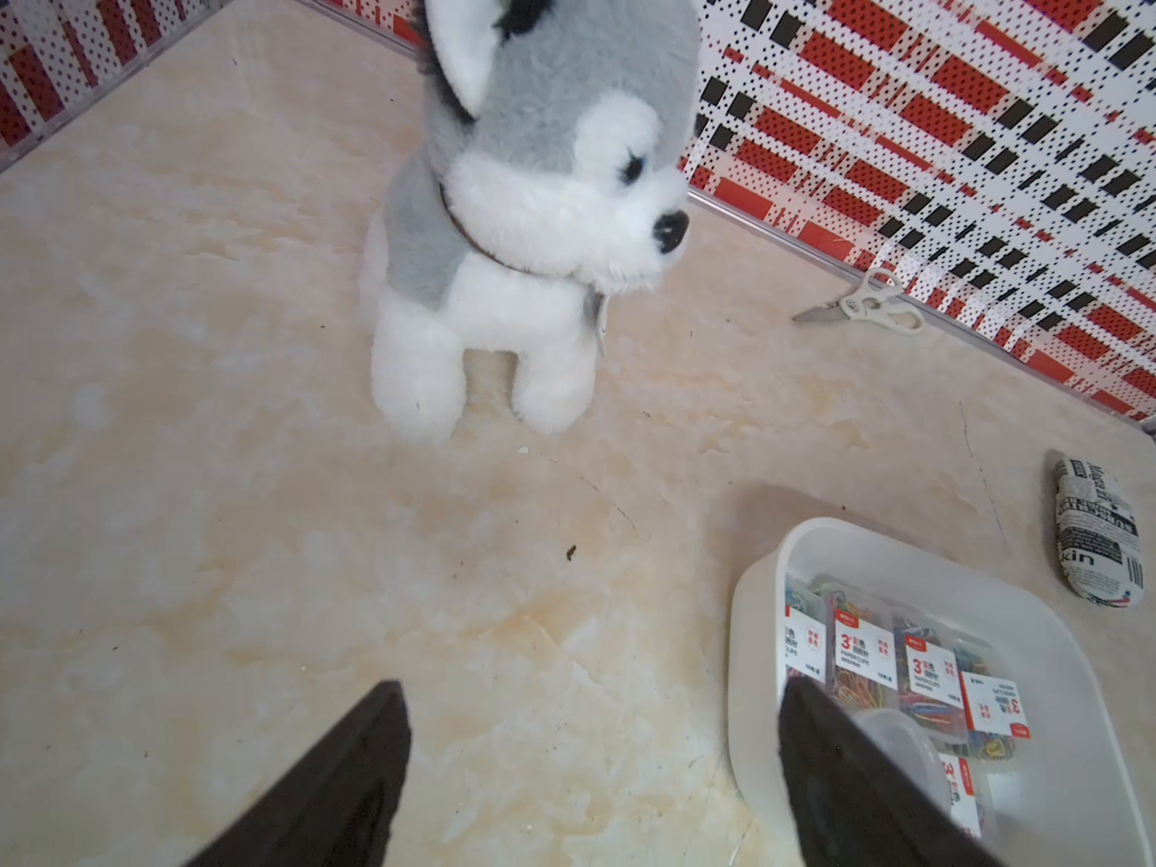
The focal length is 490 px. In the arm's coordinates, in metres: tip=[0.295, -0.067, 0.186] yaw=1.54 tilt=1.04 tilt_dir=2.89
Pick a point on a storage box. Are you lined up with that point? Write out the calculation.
Storage box: at (1061, 660)
Spot straight below the gripper: (461, 723)
Error right in the picture ≈ 0.382 m
Error up in the picture ≈ 0.035 m
Picture right, in the arm's axes = (cos(yaw), sin(yaw)) = (cos(1.54), sin(1.54)) = (0.031, 1.000)
Picture up, in the arm's axes = (-sin(yaw), cos(yaw)) = (-1.000, 0.031)
Move = error right × picture right + error up × picture up = 0.382 × (0.031, 1.000) + 0.035 × (-1.000, 0.031) = (-0.023, 0.383) m
Goal = tip + move = (0.295, -0.067) + (-0.023, 0.383) = (0.272, 0.316) m
Distance to move = √((-0.023)² + 0.383²) = 0.384 m
Lined up (within 0.02 m)? 0.384 ≥ 0.02, so no
